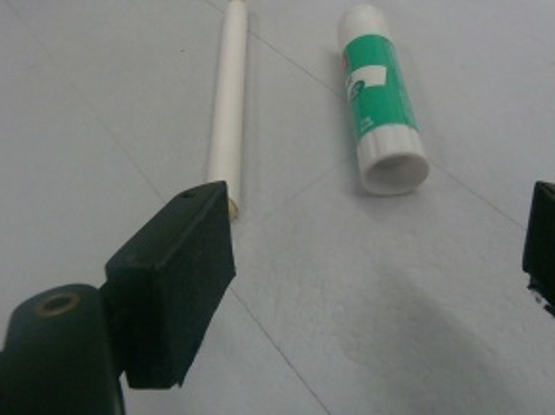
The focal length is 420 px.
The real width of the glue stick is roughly 2.3 centimetres.
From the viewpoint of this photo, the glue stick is 16.0 centimetres away.
